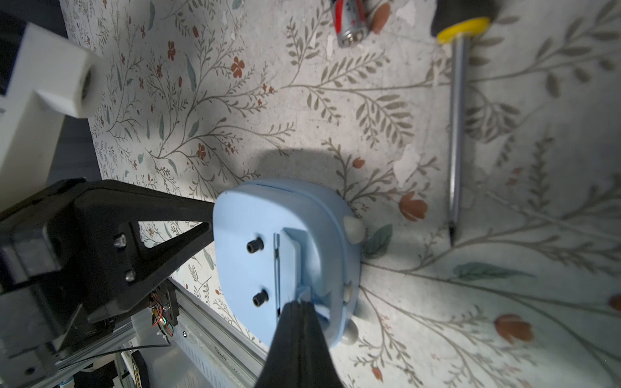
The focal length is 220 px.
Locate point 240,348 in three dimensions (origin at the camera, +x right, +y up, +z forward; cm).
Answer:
(-6.7, -16.3, 24.0)

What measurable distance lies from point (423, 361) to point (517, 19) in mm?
143

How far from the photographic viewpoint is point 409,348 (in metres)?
0.117

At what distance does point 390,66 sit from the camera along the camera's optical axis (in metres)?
0.097

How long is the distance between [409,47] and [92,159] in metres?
0.718

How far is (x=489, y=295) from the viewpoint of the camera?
0.091 m

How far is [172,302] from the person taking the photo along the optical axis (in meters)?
0.341

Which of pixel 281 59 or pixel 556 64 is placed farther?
pixel 281 59

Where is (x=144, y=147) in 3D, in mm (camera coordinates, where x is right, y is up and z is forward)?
(-217, 55, 301)

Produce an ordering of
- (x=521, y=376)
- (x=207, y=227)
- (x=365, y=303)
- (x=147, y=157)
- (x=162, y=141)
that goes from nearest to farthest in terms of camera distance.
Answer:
(x=521, y=376) → (x=365, y=303) → (x=207, y=227) → (x=162, y=141) → (x=147, y=157)

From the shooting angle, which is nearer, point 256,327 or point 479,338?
point 479,338

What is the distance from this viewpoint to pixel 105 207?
116 millimetres

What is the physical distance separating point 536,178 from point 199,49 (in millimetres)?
224

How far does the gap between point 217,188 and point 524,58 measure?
0.682 feet

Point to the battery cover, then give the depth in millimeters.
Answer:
[289,251], 99 millimeters

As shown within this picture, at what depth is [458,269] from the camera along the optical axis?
0.096 meters

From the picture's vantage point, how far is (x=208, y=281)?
255 millimetres

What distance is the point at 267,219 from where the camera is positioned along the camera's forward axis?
0.108 m
